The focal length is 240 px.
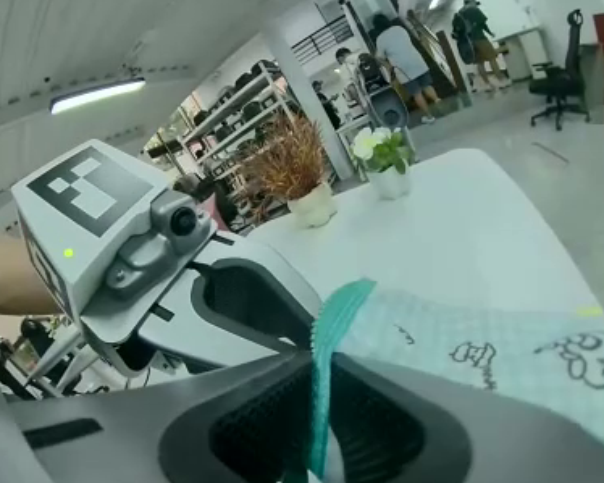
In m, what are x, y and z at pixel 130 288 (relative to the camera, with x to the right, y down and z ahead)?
(-0.087, 0.024, 0.110)

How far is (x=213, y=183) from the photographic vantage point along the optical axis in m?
3.745

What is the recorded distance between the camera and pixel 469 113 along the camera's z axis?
285.3 cm

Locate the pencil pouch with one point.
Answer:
(530, 372)

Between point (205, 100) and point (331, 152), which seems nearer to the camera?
point (331, 152)

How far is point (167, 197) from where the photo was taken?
0.134m

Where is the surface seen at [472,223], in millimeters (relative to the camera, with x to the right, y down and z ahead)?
(231, -24, 287)

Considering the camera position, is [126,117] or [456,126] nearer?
[456,126]

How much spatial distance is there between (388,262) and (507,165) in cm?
215.6

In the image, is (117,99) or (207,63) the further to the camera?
(207,63)

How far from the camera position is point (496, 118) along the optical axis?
2465 mm

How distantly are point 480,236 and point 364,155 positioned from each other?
243 millimetres

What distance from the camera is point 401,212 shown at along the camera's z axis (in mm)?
415

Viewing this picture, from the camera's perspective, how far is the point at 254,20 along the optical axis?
8.806 ft

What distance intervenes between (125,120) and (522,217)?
5.189m

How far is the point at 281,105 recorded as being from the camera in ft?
9.616

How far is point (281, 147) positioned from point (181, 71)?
4191 millimetres

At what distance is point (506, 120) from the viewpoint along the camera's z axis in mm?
2258
